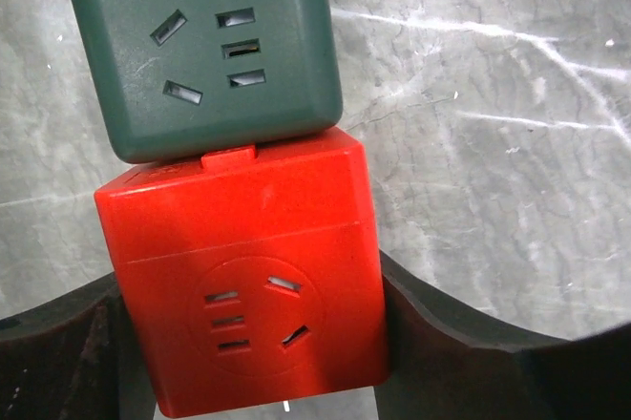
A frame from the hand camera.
Question: After turning this image 90 degrees to the left, is the dark green cube plug in the bottom or top half?
Answer: bottom

Question: Measuring sideways from the dark green cube plug, which edge of the frame, left or right, could a ruler reach in the shortest distance?
Answer: left

